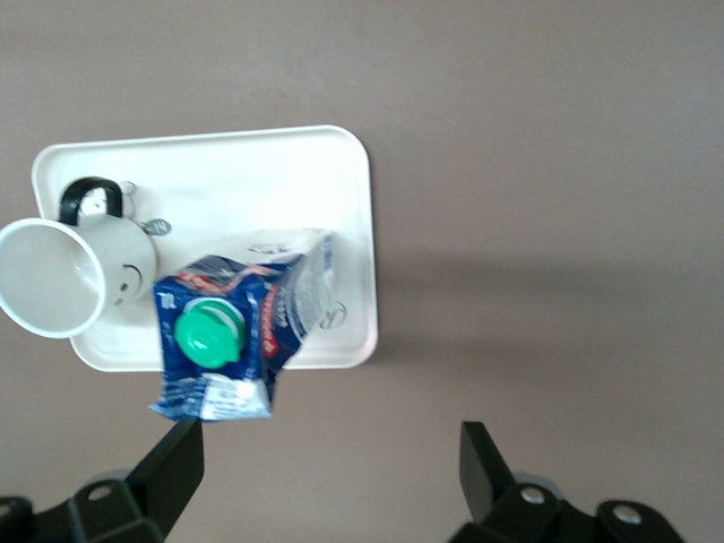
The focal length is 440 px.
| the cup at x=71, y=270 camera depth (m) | 0.407 |
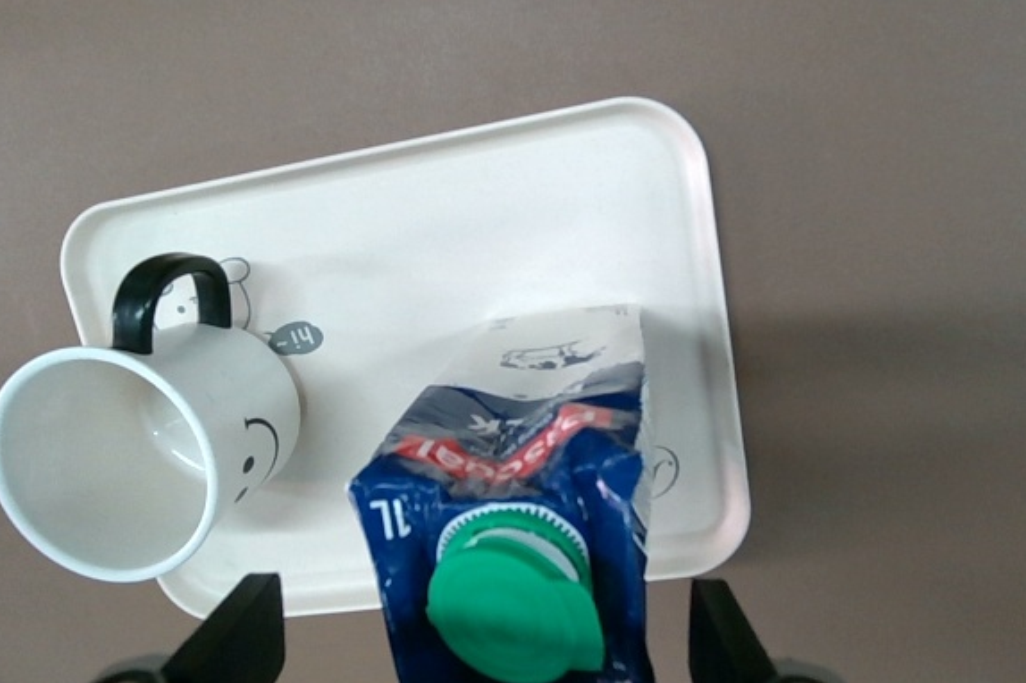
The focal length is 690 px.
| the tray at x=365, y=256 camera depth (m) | 0.326 |
